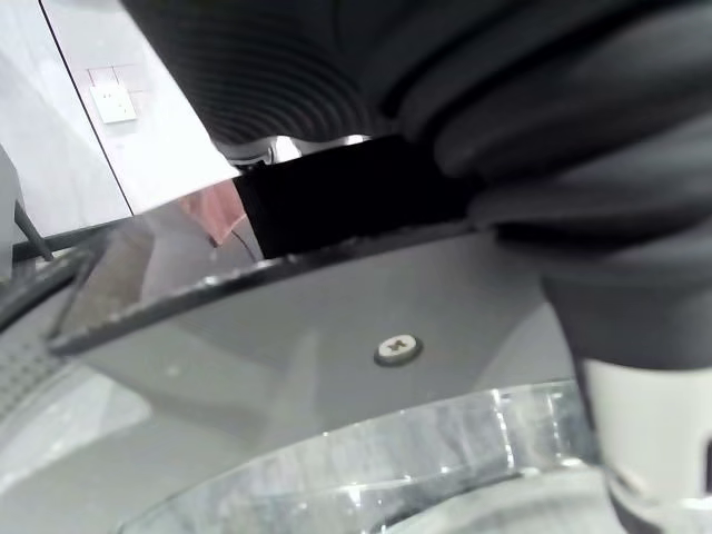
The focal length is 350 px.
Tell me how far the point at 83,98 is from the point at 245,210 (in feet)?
3.144

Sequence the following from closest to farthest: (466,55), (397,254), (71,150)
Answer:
(466,55) < (397,254) < (71,150)

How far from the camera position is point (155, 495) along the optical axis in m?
0.093

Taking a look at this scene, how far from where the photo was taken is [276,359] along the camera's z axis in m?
0.073

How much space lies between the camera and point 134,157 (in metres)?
0.840

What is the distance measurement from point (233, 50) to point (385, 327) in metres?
0.063

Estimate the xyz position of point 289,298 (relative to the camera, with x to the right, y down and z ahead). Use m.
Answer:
(-0.014, 0.002, 0.065)

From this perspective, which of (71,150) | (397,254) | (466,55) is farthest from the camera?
(71,150)

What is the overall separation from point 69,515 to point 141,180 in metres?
0.976

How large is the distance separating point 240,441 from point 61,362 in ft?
0.144

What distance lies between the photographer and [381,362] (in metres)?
0.090

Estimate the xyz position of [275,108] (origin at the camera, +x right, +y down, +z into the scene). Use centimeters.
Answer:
(-2.0, -3.9, 7.7)

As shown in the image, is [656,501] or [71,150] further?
[71,150]

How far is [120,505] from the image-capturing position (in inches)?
3.53

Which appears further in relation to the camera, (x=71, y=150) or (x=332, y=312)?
(x=71, y=150)

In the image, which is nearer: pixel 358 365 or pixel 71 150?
pixel 358 365

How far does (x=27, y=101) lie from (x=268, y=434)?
40.42 inches

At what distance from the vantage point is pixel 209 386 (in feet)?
0.237

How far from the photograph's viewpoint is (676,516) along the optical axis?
79 millimetres

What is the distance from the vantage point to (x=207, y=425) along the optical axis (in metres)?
0.082

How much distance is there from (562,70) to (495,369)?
3.18 inches

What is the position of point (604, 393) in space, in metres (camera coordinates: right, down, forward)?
(0.048, 0.021, 0.070)

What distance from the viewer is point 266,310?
0.065 meters
